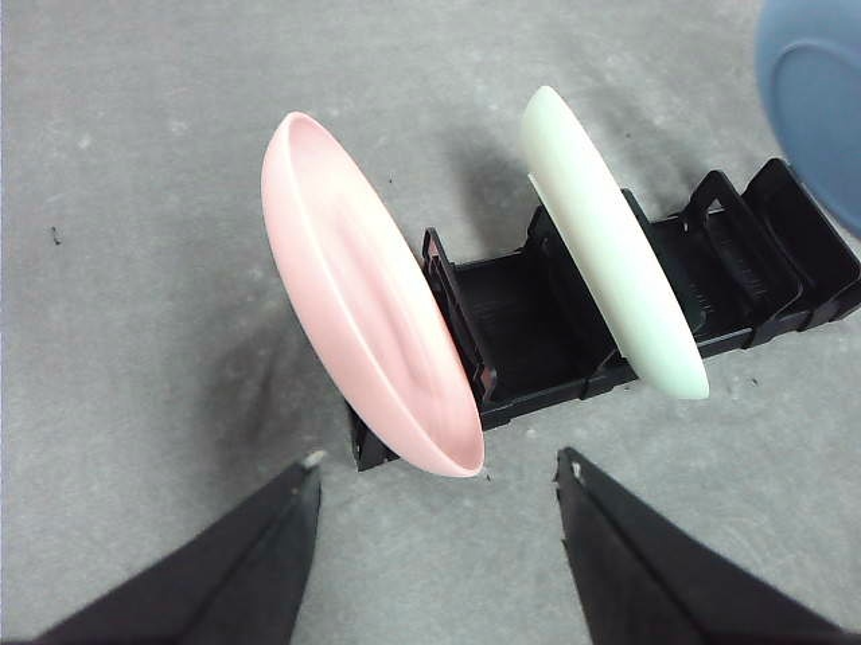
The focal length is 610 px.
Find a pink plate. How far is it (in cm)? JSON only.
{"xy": [401, 406], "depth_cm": 23.0}
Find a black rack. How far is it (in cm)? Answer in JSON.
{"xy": [755, 261], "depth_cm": 43.3}
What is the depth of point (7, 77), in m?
0.47
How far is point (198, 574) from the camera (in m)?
0.08
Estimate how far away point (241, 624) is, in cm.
8.6
